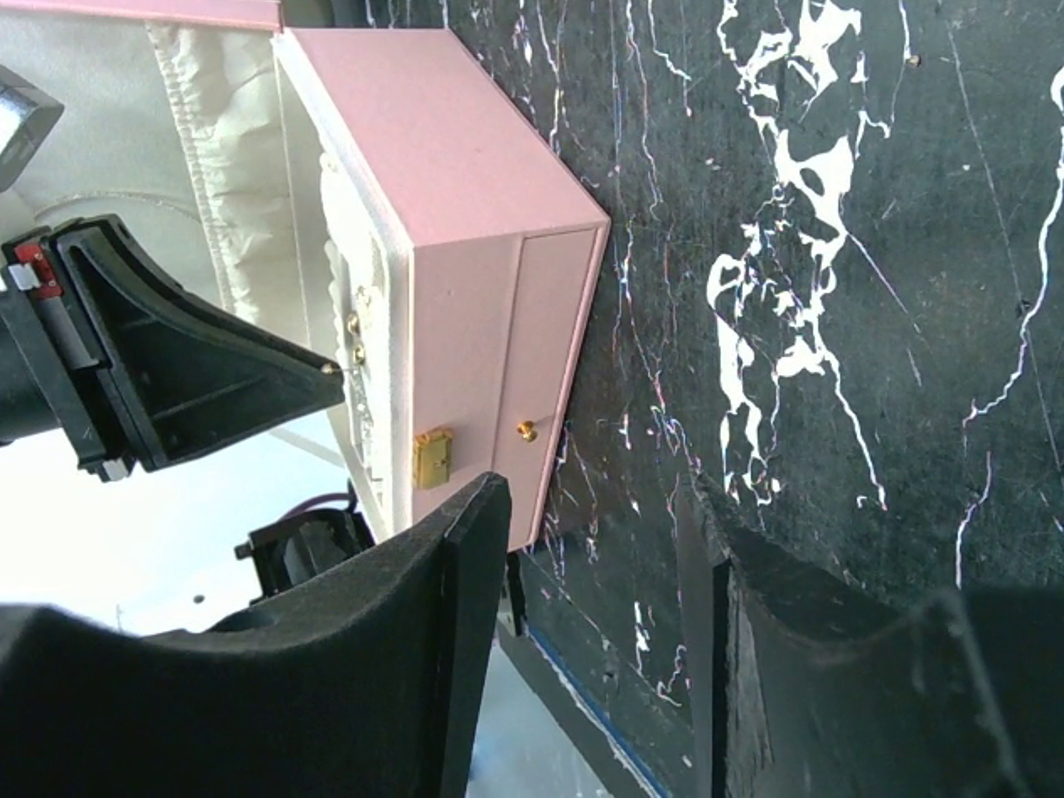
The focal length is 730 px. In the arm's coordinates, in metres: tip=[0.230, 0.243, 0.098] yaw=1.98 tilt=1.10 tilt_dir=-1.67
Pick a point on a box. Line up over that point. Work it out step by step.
Box: at (265, 150)
Where the gripper would land: (877, 398)
Offset right in the image ≈ -0.323 m
Offset up in the image ≈ 0.041 m
Image right, in the arm's axes = (cos(yaw), sin(yaw)) = (cos(1.98), sin(1.98)) = (-0.398, 0.917)
Image up, in the arm's axes = (-sin(yaw), cos(yaw)) = (-0.917, -0.398)
Move = offset right * image right + offset up * image up = -0.323 * (-0.398, 0.917) + 0.041 * (-0.917, -0.398) = (0.091, -0.313) m
Target = tip + move = (0.230, 0.243) + (0.091, -0.313) = (0.321, -0.070) m
Distance to move = sqrt(0.091^2 + (-0.313)^2) = 0.326 m
Already lined up (within 0.02 m)? 0.326 >= 0.02, so no
